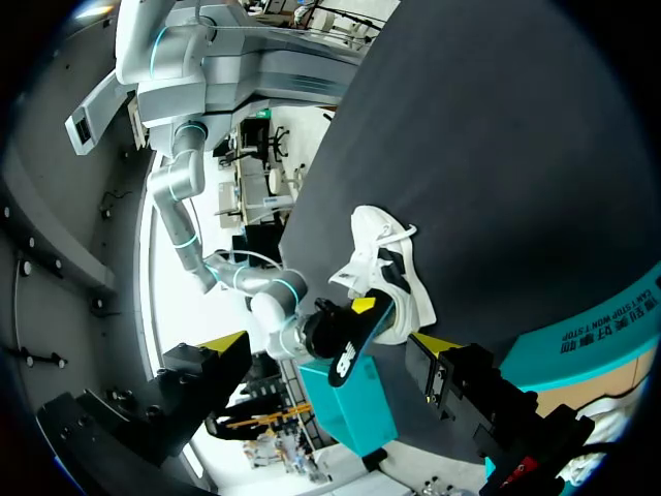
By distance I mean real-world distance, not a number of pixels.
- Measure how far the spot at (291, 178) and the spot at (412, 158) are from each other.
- 310.6 cm
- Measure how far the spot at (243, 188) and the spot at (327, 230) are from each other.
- 312.0 cm
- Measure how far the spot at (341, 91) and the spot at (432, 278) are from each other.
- 79.8 cm
